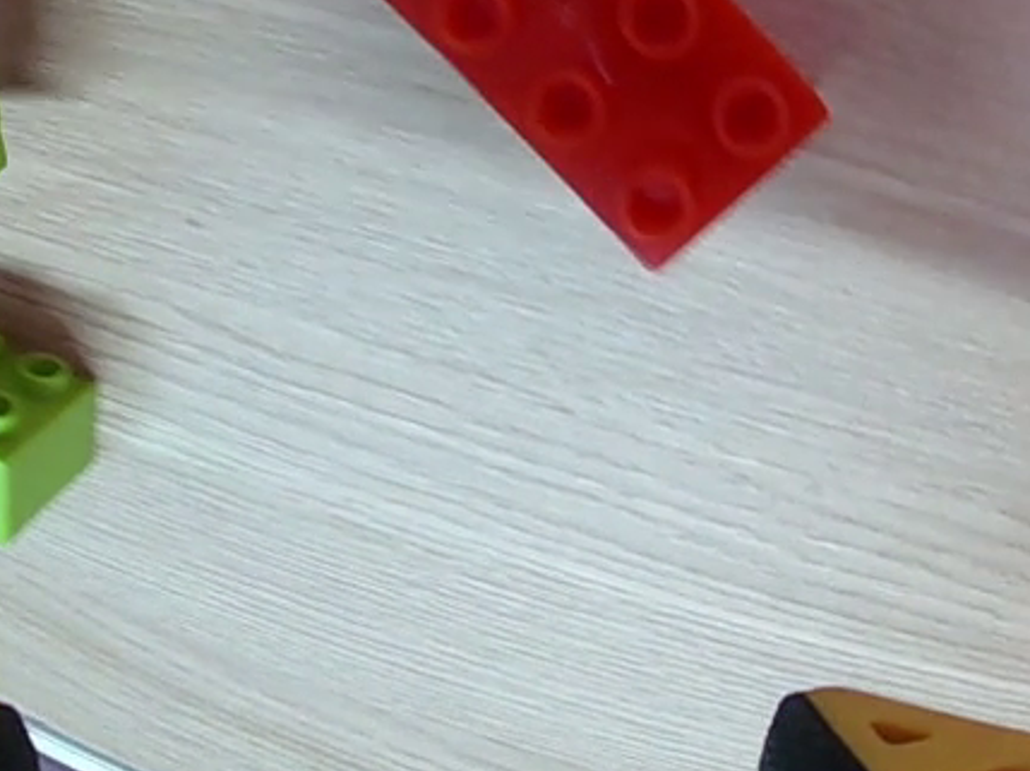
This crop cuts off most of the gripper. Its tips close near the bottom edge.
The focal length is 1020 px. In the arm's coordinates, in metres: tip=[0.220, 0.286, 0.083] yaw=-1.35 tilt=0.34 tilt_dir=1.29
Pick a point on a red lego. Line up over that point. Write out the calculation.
Red lego: at (567, 13)
Where the gripper would land: (543, 425)
Offset right in the image ≈ 0.004 m
Offset up in the image ≈ 0.066 m
Image right, in the arm's axes = (cos(yaw), sin(yaw)) = (cos(-1.35), sin(-1.35)) = (0.219, -0.976)
Image up, in the arm's axes = (-sin(yaw), cos(yaw)) = (0.976, 0.219)
Move = offset right × image right + offset up × image up = 0.004 × (0.219, -0.976) + 0.066 × (0.976, 0.219) = (0.065, 0.011) m
Target = tip + move = (0.220, 0.286) + (0.065, 0.011) = (0.285, 0.297) m
Distance to move = √(0.065² + 0.011²) = 0.066 m
Lined up already (within 0.02 m)? 0.066 ≥ 0.02, so no
